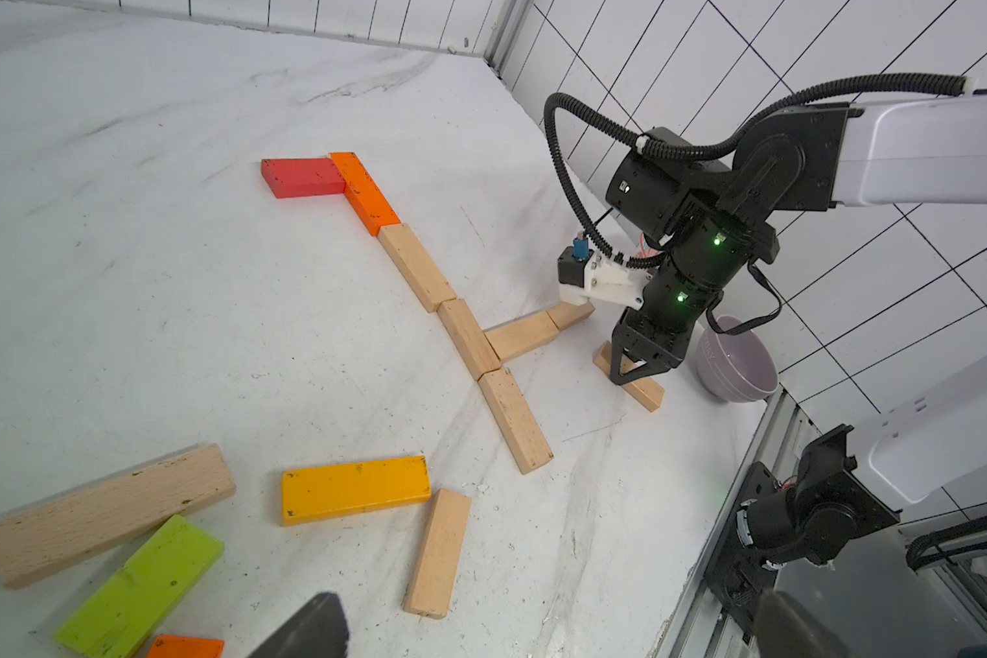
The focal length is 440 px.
**Question:** Please work out how wide the green block at (106, 631) is.
A) 0.3 centimetres B) 3.1 centimetres C) 1.5 centimetres D) 0.7 centimetres
**Answer:** B

**Question:** Need depth of the pale wood block at (430, 590) from the camera.
A) 27.7 centimetres B) 48.9 centimetres
**Answer:** A

**Question:** The bowl at (754, 380) and the yellow block at (339, 490): which is further from the camera?
A) the yellow block B) the bowl
**Answer:** B

